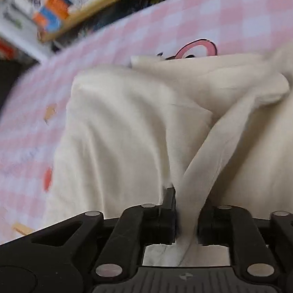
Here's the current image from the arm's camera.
what is distance between point (141, 2) and point (178, 9)
Answer in cm. Return JSON. -> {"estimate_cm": 11.7}
what is distance between point (182, 6) and point (90, 117)
Answer in cm. Return JSON. -> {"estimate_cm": 18.6}
what is distance between point (273, 235) and point (272, 284)
Answer in cm. Return JSON. -> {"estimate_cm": 2.9}
